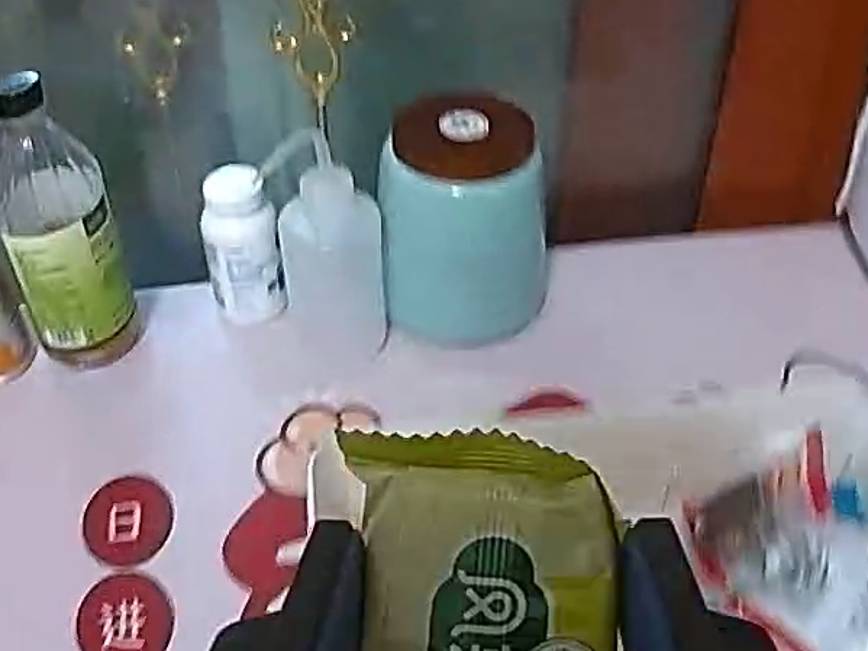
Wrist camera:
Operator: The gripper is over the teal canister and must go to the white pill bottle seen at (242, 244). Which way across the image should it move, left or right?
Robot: left
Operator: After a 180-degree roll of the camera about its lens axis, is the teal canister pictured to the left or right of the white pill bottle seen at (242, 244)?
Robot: left
